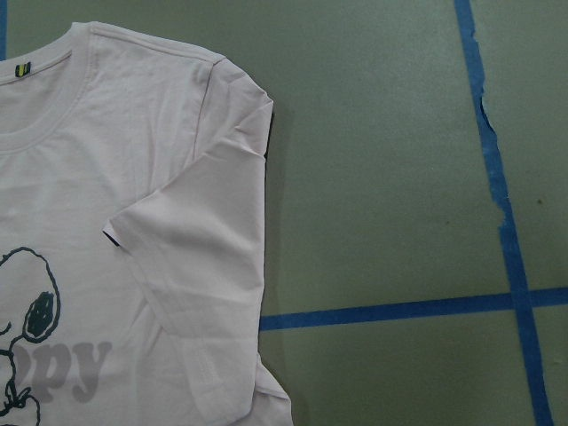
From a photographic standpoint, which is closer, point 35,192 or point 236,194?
point 236,194

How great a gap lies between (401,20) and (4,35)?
0.367 meters

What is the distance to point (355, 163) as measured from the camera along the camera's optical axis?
0.941ft

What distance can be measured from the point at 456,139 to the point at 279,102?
129 mm

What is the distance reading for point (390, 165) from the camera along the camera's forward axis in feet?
0.921

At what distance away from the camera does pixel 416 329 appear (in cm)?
26.0

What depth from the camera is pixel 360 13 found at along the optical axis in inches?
11.95

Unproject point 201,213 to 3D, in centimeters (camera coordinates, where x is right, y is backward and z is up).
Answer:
(-6.3, -30.8, -0.1)

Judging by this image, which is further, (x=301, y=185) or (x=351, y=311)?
(x=301, y=185)

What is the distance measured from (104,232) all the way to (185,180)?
0.076 m

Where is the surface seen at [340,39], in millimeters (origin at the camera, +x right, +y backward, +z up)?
(41, -304, 128)

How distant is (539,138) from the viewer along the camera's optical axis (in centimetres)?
25.9

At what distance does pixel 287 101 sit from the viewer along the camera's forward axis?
30.8 cm

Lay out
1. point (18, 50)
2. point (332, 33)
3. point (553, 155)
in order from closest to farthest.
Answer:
point (553, 155) → point (332, 33) → point (18, 50)

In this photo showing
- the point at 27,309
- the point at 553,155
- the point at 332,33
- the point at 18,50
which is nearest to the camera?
the point at 553,155

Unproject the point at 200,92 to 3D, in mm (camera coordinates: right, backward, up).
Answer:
(-67, -325, 94)

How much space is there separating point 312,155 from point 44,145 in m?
0.238

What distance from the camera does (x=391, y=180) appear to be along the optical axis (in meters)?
0.279

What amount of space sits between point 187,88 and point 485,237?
24.5cm

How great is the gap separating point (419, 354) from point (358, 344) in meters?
0.038

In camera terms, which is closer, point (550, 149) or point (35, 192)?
point (550, 149)

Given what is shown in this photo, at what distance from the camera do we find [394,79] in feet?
0.949

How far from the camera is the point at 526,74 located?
26.7 cm
